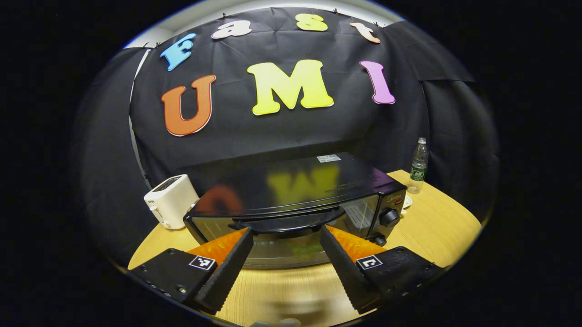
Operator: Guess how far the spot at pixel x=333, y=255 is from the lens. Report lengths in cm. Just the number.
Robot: 9.4
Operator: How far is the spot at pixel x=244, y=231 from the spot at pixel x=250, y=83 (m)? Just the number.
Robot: 0.536
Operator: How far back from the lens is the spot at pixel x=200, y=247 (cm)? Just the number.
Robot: 8.2
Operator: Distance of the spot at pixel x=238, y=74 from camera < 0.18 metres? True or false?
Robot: false
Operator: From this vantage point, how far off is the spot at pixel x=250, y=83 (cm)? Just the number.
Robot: 44.2
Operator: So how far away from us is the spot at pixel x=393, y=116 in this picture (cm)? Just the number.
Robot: 50.4
